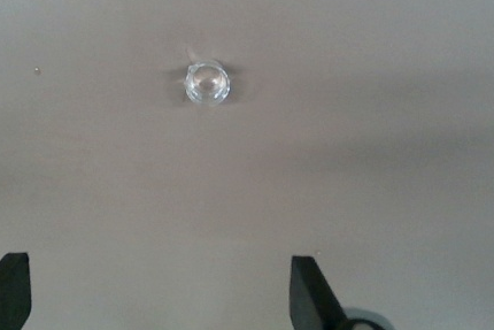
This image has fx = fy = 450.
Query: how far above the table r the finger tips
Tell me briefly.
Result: The fingertips are 15.5in off the table.
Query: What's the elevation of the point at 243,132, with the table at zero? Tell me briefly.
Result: Relative to the table, the height of the point at 243,132 is 0.0in.
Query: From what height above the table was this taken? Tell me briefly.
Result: The camera is 21.2in above the table.
